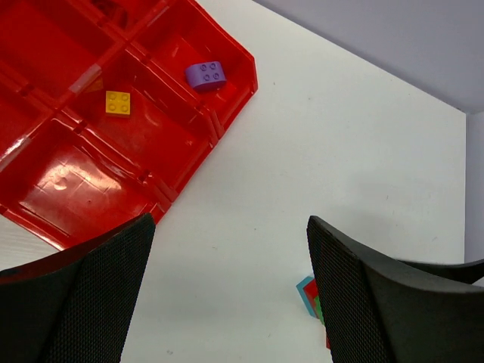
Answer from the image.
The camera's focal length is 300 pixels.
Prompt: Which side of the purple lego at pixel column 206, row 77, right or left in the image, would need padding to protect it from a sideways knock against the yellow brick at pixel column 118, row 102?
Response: left

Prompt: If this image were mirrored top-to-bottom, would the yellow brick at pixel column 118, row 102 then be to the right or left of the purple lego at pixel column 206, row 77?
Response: left

